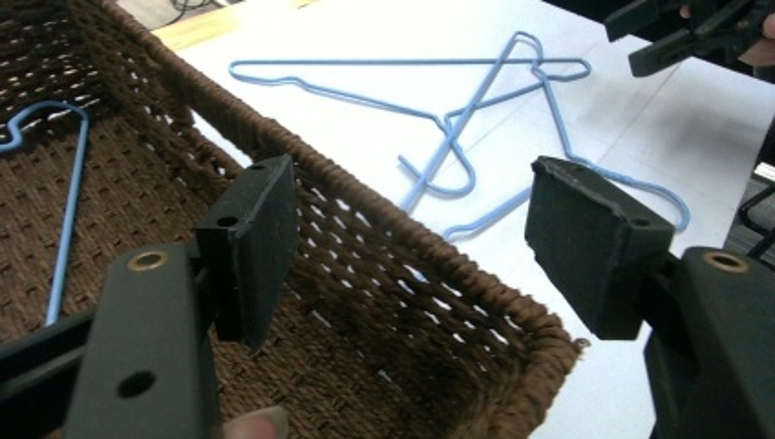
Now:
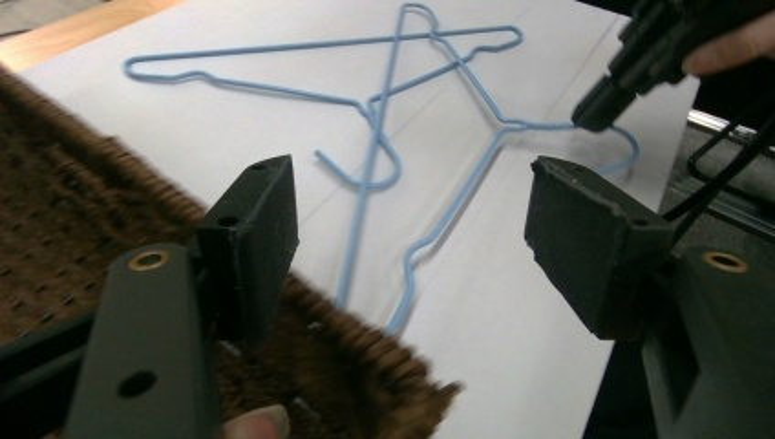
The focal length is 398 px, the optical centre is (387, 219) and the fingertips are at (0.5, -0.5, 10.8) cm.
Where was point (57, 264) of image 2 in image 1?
[176, 230]
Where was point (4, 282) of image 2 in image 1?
[132, 241]
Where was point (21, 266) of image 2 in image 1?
[146, 228]
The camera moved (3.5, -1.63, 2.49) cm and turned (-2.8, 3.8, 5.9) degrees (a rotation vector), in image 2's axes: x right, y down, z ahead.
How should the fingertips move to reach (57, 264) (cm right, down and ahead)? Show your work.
In image 1: (176, 230)
Lens distortion: small
Without the rotation = (176, 230) rotated by (2.8, -3.8, -5.9) degrees = (143, 234)
Shift in x = 143 - 57 = 86 px
Pixels from centre = 143 - 387 = -244 px
Depth = (focal length * move right - pixels from centre * move ahead) / shift = (398 * 3.5 - (-244) * 2.49) / 86 = (1393 - (-607.56)) / 86 = 2000.56 / 86 = 23.3 cm
Right of the camera ≈ -19.6 cm
Down from the camera ≈ 2.6 cm
From the fingertips = (right, down, depth) - fingertips = (-19.6, 2.6, 23.3) - (0.5, -0.5, 10.8) = (-20.1, 3.1, 12.5) cm
Between the fingers? no
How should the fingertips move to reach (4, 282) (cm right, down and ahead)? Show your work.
In image 1: (132, 241)
Lens distortion: small
Without the rotation = (132, 241) rotated by (2.8, -3.8, -5.9) degrees = (97, 251)
Shift in x = 97 - 4 = 93 px
Pixels from centre = 97 - 387 = -290 px
Depth = (focal length * move right - pixels from centre * move ahead) / shift = (398 * 3.5 - (-290) * 2.49) / 93 = (1393 - (-722.1)) / 93 = 2115.1 / 93 = 22.7 cm
Right of the camera ≈ -22.0 cm
Down from the camera ≈ 3.6 cm
From the fingertips = (right, down, depth) - fingertips = (-22.0, 3.6, 22.7) - (0.5, -0.5, 10.8) = (-22.5, 4.1, 11.9) cm
Between the fingers? no
